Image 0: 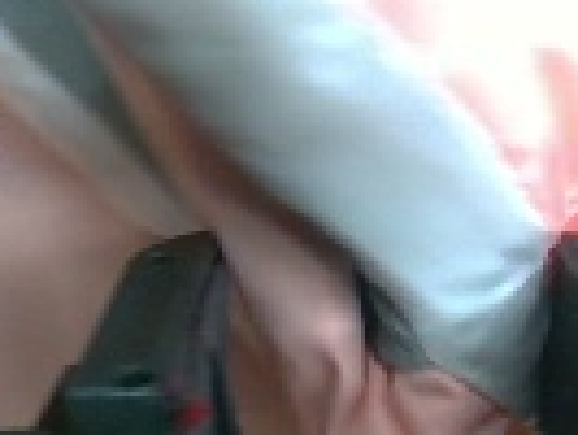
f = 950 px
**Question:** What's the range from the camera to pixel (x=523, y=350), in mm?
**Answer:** 101 mm

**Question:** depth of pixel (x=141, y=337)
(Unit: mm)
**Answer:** 83 mm

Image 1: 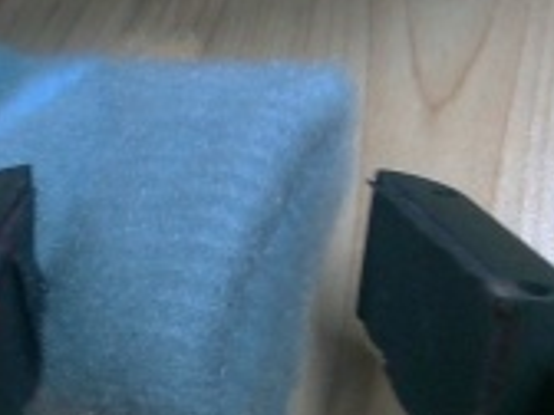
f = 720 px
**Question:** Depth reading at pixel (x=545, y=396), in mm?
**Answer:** 74 mm

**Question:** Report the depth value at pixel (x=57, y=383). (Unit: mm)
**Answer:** 81 mm

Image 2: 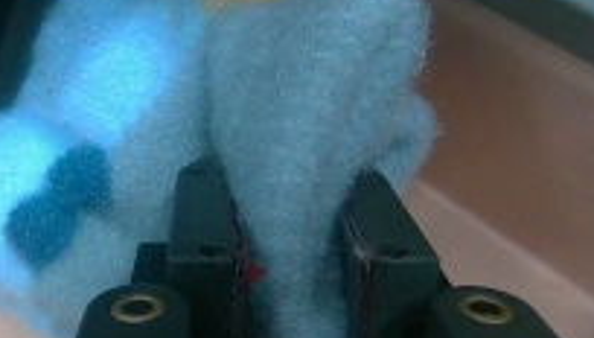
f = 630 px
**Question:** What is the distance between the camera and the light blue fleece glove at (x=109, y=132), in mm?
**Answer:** 101 mm

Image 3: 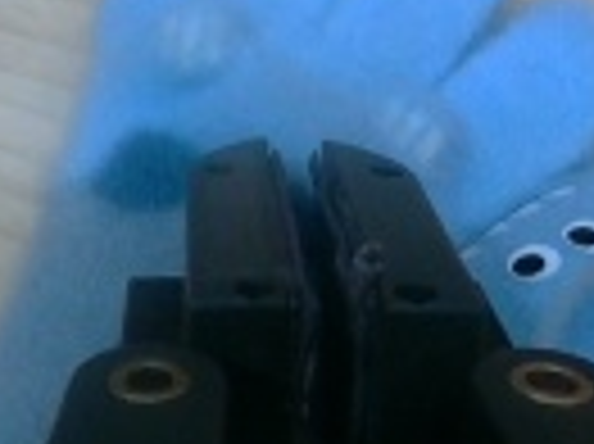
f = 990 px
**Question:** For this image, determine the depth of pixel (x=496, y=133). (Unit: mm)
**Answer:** 113 mm

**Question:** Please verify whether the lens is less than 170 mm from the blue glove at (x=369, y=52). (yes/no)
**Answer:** yes

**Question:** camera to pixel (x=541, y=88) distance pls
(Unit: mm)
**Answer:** 116 mm

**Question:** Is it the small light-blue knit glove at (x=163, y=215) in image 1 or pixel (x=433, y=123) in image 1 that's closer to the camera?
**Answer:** the small light-blue knit glove at (x=163, y=215) in image 1

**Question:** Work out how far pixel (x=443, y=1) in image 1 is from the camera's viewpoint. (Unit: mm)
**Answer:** 154 mm

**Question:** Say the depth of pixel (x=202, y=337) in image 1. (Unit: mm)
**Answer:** 78 mm

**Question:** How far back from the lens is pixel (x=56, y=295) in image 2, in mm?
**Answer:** 100 mm

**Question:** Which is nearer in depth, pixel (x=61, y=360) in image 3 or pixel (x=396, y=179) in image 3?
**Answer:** pixel (x=396, y=179) in image 3

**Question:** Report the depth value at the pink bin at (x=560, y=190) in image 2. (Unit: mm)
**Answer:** 137 mm

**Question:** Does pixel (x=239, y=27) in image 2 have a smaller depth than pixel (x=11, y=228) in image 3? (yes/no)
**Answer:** yes

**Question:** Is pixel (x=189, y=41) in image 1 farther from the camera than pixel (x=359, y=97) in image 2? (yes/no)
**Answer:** yes

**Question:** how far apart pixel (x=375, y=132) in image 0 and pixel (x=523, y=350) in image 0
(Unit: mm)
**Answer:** 30 mm

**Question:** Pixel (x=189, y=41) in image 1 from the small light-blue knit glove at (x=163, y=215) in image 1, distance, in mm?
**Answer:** 77 mm

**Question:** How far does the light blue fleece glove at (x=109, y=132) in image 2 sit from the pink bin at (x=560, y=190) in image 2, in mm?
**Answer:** 92 mm

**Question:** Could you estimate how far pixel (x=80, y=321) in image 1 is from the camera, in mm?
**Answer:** 81 mm

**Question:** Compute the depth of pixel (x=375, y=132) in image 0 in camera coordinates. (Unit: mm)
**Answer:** 92 mm

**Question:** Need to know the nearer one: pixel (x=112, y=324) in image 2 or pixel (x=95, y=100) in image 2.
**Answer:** pixel (x=112, y=324) in image 2

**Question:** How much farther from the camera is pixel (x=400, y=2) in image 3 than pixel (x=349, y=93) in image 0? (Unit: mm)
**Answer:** 32 mm

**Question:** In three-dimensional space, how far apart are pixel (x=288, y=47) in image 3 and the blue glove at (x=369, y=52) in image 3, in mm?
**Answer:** 10 mm

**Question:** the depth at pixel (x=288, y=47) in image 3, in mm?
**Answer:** 118 mm

